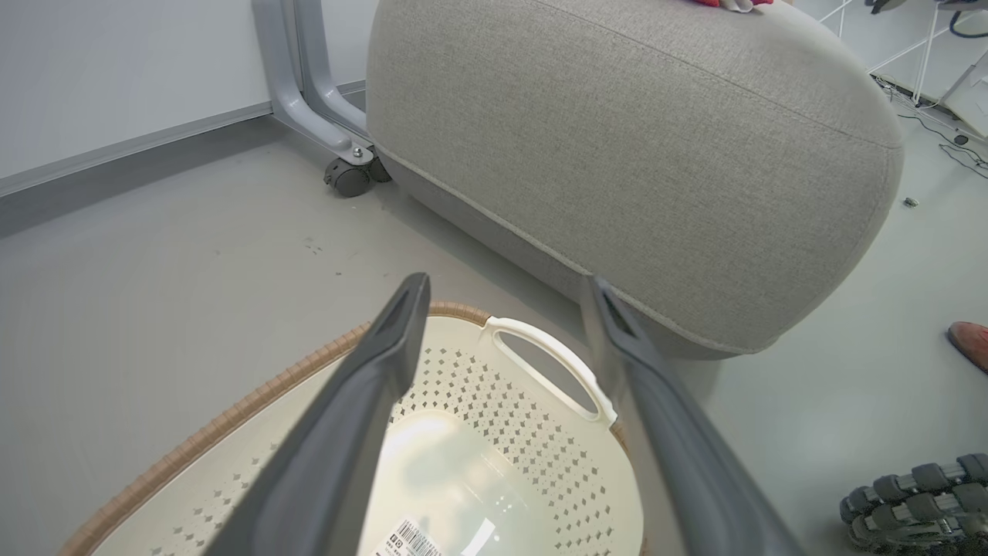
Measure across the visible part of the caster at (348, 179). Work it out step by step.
Physical size ≈ 6.6 cm
Edges: (326, 172), (369, 187)
Size in pixels = √((369 - 326)² + (187 - 172)²) = 46 px
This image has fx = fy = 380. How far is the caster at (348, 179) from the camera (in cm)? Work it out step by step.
Distance from the camera = focal length × physical size / size in pixels = 380 × 6.6 / 46 = 54.5 cm
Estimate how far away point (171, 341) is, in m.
0.377
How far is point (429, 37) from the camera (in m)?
0.382
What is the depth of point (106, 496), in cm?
28.0
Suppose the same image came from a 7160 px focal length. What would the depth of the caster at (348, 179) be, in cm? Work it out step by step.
Distance from the camera = focal length × physical size / size in pixels = 7160 × 6.6 / 46 = 1027.3 cm
